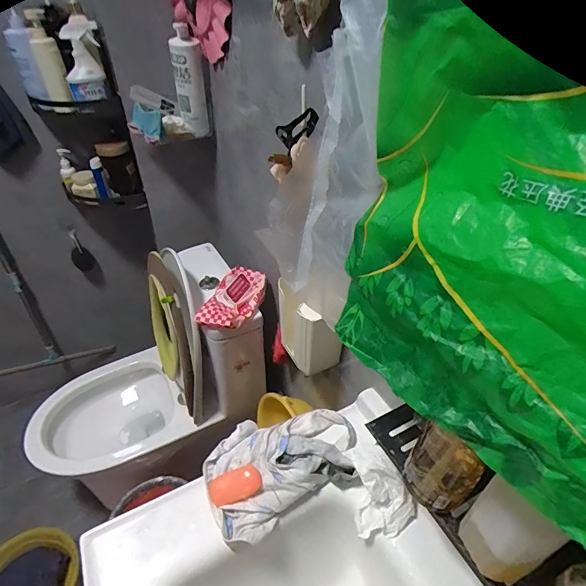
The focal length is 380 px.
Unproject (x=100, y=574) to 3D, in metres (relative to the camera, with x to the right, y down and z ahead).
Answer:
(-0.251, 0.367, 0.495)

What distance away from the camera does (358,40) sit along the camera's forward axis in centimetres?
25.0

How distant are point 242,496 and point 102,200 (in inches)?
37.45

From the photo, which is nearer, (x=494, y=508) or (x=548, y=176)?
(x=548, y=176)

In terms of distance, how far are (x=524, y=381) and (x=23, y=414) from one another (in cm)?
172.5

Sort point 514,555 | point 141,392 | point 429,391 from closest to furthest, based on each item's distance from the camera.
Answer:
1. point 429,391
2. point 514,555
3. point 141,392

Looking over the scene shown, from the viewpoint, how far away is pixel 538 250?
18.6cm

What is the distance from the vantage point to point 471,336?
0.23 m

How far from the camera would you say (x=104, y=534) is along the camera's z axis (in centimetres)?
52.5

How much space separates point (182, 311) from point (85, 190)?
54.1 cm

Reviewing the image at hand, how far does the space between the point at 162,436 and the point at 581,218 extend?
3.688 feet

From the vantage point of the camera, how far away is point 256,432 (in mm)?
623

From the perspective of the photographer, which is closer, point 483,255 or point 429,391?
point 483,255

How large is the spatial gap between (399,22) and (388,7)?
13 mm

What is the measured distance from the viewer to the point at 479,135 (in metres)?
0.22

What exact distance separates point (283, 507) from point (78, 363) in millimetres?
1266

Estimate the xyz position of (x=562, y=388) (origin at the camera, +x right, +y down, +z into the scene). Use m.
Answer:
(0.139, 0.049, 0.196)

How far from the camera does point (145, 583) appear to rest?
497 millimetres

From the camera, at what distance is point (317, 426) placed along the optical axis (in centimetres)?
65.5

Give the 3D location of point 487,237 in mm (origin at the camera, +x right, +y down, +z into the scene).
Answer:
(107, -30, 209)

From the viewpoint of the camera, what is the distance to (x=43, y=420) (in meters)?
1.09

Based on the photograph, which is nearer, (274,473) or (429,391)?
(429,391)

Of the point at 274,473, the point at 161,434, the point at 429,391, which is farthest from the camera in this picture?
the point at 161,434
